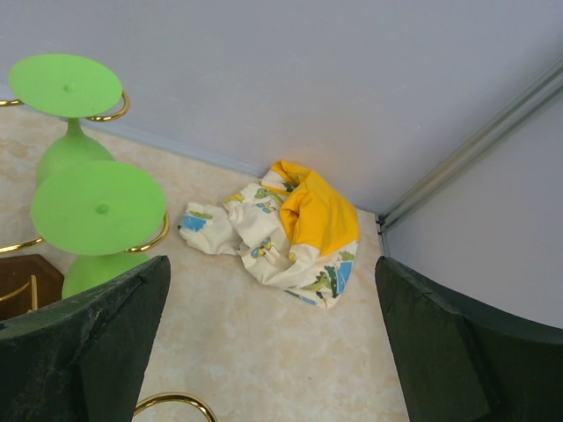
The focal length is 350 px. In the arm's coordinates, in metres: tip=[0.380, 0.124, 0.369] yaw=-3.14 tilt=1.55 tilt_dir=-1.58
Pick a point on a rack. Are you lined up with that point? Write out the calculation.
Rack: pixel (22, 279)
Going straight down, the gripper lands at: (158, 401)
Gap right in the picture ≈ -0.178 m
Gap up in the picture ≈ 0.106 m
Picture right, in the arm's axes = (cos(yaw), sin(yaw)) = (cos(-3.14), sin(-3.14)) = (-1.000, -0.002)
Picture up, in the arm's axes = (-sin(yaw), cos(yaw)) = (0.002, -1.000)
Move = gap right × picture right + gap up × picture up = -0.178 × (-1.000, -0.002) + 0.106 × (0.002, -1.000) = (0.178, -0.106) m
Target = tip + move = (0.380, 0.124) + (0.178, -0.106) = (0.558, 0.018) m
Length of the move = √(0.178² + (-0.106)²) = 0.207 m
Lined up (within 0.02 m)? 0.207 ≥ 0.02, so no
